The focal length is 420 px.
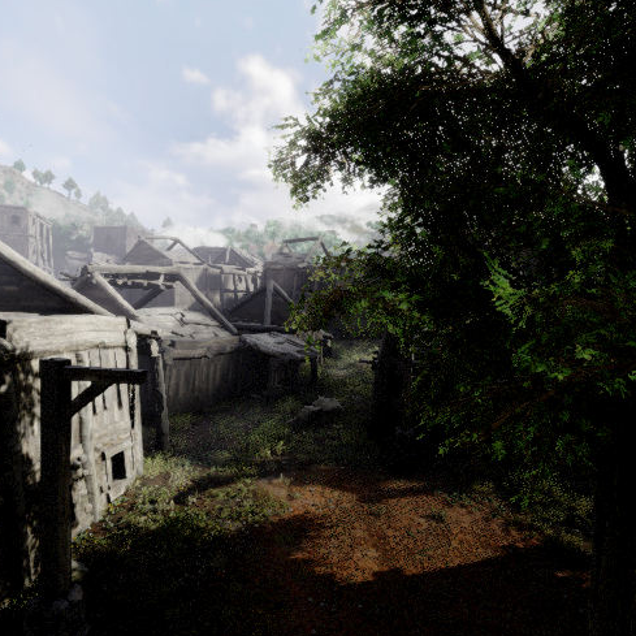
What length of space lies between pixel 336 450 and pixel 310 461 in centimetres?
122

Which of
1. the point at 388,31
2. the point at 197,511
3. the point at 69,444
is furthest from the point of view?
the point at 197,511

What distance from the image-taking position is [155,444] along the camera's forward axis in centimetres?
1520

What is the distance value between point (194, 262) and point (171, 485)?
38.9 m

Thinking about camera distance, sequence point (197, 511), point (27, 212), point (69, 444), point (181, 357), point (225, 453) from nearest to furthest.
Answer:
1. point (69, 444)
2. point (197, 511)
3. point (225, 453)
4. point (181, 357)
5. point (27, 212)

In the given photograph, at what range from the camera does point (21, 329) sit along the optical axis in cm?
820

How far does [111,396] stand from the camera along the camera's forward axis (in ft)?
37.2

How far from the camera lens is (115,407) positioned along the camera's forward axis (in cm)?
1149

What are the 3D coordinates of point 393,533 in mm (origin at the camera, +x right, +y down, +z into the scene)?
(1871, 5366, 10163)

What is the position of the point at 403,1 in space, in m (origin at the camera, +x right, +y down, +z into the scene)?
(0.79, -2.91, 3.91)

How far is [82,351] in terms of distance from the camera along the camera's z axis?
1002 centimetres

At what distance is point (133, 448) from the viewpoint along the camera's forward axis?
1243cm

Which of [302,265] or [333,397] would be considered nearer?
[333,397]

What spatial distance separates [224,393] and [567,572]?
16.0 metres

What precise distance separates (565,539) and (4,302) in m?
16.3

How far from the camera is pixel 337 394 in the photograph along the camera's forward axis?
72.9ft

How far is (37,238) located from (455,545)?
51.9 metres

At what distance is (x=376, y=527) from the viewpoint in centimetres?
1042

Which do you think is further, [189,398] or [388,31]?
[189,398]

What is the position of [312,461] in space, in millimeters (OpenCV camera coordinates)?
(-182, 4957, 14274)

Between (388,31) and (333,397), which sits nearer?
(388,31)

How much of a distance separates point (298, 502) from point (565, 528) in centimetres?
689

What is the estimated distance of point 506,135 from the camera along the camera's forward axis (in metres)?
6.68
